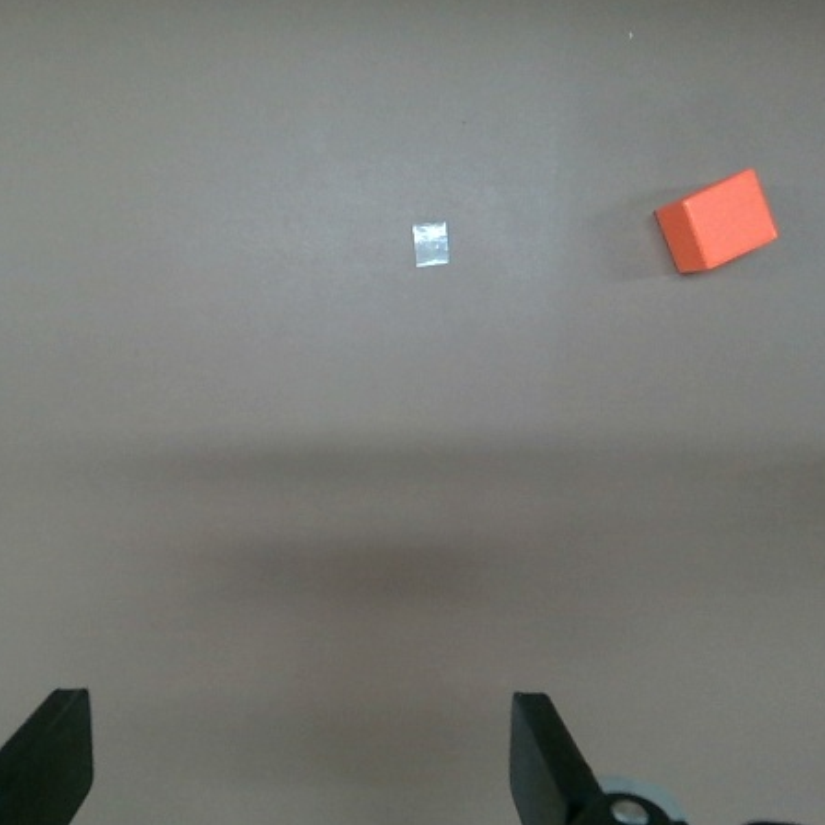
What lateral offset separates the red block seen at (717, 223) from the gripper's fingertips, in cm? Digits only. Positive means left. -25.2
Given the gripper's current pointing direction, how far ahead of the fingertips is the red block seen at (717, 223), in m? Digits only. 0.318
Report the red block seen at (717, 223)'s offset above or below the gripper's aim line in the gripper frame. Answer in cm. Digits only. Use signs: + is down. -17.6
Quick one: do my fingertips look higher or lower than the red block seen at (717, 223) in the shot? lower
